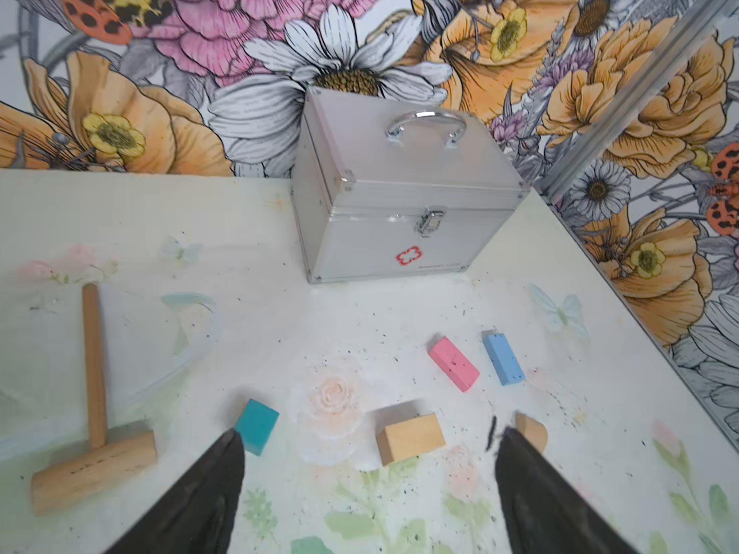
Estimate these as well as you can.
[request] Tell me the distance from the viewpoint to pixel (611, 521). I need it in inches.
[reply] 15.0 in
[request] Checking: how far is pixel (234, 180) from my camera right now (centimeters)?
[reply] 48.6 cm
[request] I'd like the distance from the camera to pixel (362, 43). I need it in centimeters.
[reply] 41.4 cm
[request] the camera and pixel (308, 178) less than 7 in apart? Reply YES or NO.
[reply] NO
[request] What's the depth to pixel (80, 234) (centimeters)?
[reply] 37.3 cm
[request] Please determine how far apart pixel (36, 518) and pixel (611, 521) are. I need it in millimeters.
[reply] 529 mm
